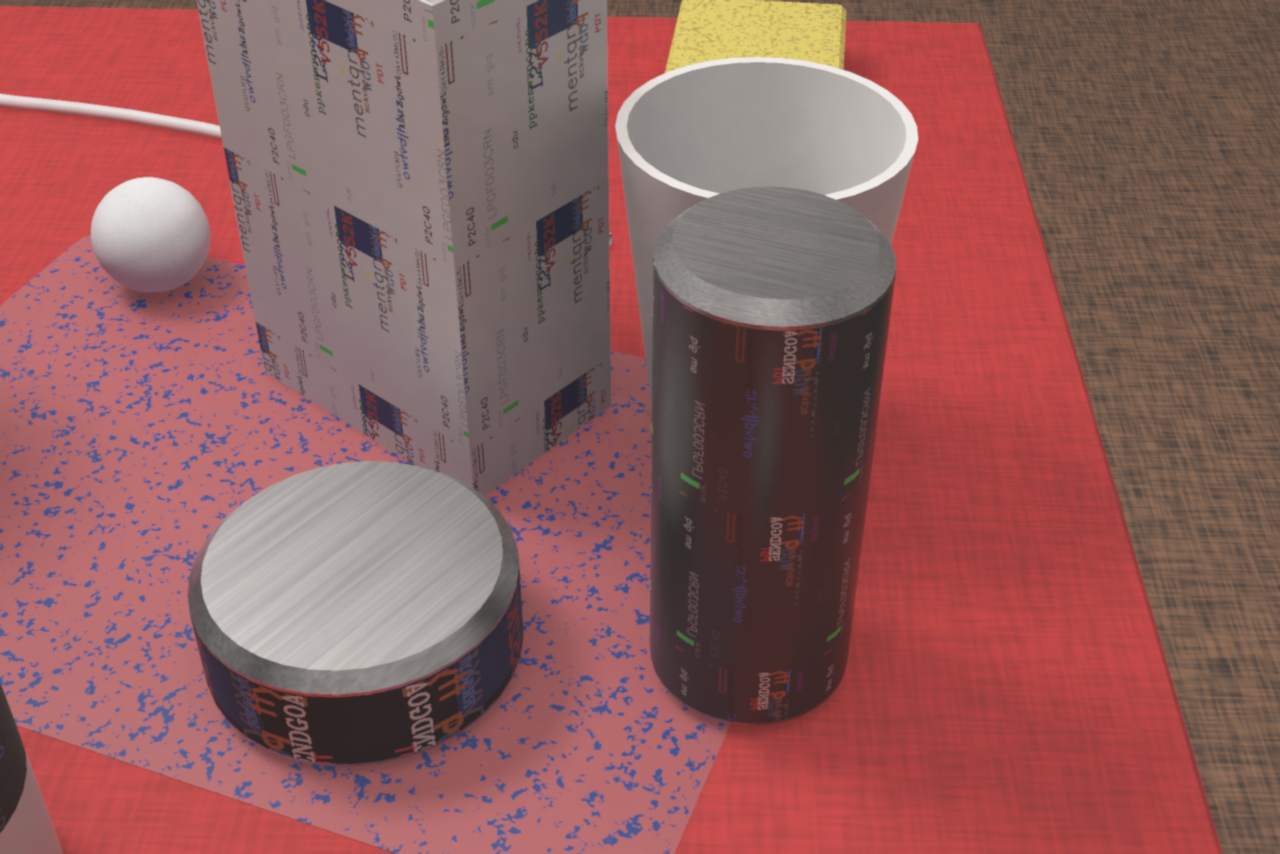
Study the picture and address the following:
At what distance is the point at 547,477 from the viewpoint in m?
0.49

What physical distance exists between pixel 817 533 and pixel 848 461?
0.02 m

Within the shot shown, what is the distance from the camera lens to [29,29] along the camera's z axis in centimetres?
73.0

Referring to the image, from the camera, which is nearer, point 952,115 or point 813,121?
point 813,121

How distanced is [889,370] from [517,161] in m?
0.17

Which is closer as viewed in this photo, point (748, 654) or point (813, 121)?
point (748, 654)

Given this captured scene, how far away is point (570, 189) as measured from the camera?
1.488 feet

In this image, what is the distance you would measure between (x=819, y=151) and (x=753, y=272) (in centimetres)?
14.3

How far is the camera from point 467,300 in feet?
1.44

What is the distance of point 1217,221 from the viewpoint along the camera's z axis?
7.217 ft

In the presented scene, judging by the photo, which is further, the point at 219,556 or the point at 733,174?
the point at 733,174

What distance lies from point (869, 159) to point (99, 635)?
0.25m

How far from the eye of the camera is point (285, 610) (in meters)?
0.40

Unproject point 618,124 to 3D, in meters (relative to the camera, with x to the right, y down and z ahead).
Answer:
(-0.006, -0.082, 0.434)

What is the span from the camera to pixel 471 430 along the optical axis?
466 mm

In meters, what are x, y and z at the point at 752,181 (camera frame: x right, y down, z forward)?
(0.034, -0.074, 0.483)

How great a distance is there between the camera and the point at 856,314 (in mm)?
337
